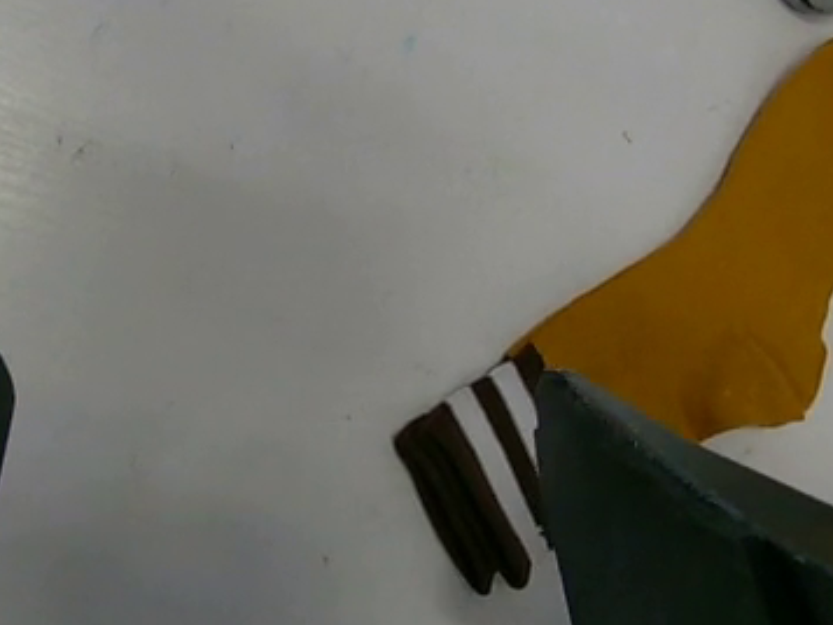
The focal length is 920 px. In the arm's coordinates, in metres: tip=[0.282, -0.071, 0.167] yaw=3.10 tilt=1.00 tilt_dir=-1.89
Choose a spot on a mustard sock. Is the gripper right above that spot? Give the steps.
Mustard sock: at (708, 334)
Where the gripper would land: (99, 355)
Gap right in the image ~ 0.251 m
Gap up in the image ~ 0.008 m
Image right, in the arm's axes = (cos(yaw), sin(yaw)) = (cos(3.10), sin(3.10)) = (-0.999, 0.042)
Image up, in the arm's axes = (-sin(yaw), cos(yaw)) = (-0.042, -0.999)
Move = gap right * image right + gap up * image up = 0.251 * (-0.999, 0.042) + 0.008 * (-0.042, -0.999) = (-0.251, 0.003) m
Goal = tip + move = (0.282, -0.071) + (-0.251, 0.003) = (0.031, -0.068) m
Length of the move = sqrt((-0.251)**2 + 0.003**2) = 0.251 m
Lined up (within 0.02 m)? 0.251 >= 0.02, so no
